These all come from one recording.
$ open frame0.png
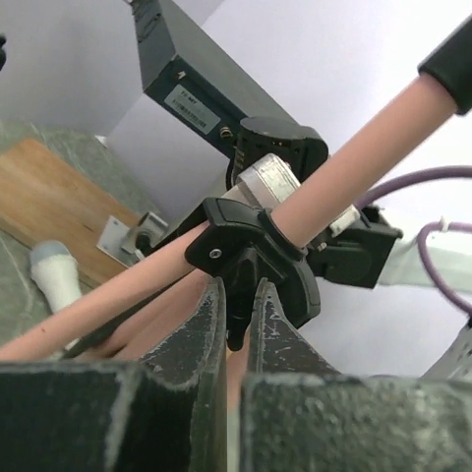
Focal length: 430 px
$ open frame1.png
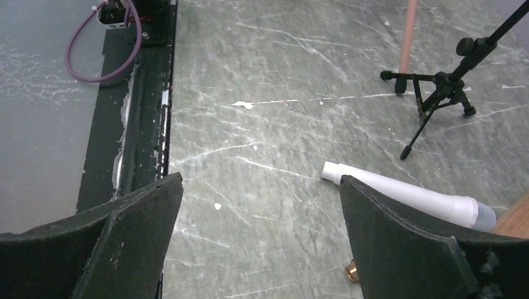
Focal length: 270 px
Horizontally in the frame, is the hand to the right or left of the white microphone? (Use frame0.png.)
Right

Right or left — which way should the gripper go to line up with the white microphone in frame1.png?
Right

